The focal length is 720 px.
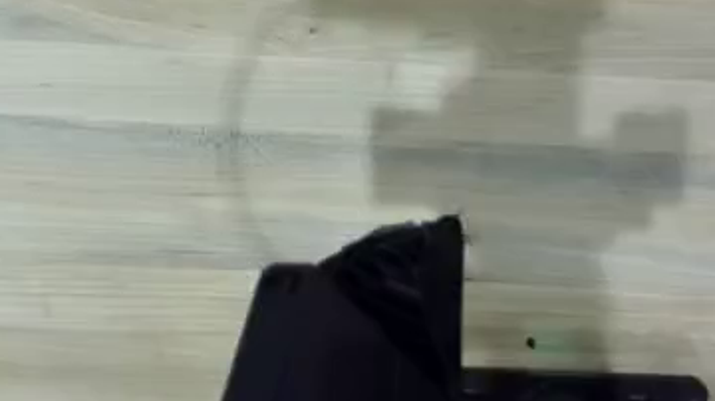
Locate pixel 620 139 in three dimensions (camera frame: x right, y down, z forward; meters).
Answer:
(0.165, -0.038, 0.435)

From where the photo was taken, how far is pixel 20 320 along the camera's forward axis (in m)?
0.510

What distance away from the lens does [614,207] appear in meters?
0.444

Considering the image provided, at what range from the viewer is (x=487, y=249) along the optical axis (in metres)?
0.460

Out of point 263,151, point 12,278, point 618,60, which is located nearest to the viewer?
point 618,60

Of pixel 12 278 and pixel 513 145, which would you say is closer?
pixel 513 145

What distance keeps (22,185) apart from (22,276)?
6.0 cm

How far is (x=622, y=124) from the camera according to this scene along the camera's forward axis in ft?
1.419

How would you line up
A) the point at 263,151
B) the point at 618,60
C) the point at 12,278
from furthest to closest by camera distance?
1. the point at 12,278
2. the point at 263,151
3. the point at 618,60

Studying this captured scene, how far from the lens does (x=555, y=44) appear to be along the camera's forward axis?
0.428 meters

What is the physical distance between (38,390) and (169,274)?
12.2cm

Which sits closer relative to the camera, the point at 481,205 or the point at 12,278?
the point at 481,205

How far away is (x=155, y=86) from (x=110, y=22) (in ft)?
0.149

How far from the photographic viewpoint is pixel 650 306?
0.455 meters

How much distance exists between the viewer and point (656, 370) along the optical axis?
1.520 ft

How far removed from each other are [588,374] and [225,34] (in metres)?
0.319

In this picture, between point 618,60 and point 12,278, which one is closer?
point 618,60

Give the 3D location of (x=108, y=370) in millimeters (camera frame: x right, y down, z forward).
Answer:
(-162, 112, 510)

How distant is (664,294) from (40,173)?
405 mm

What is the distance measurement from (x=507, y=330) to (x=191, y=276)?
0.683ft

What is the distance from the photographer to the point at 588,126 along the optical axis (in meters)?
0.436

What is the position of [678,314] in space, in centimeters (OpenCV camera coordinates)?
(21.0, 7.6, 45.3)

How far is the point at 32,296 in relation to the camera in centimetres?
50.5
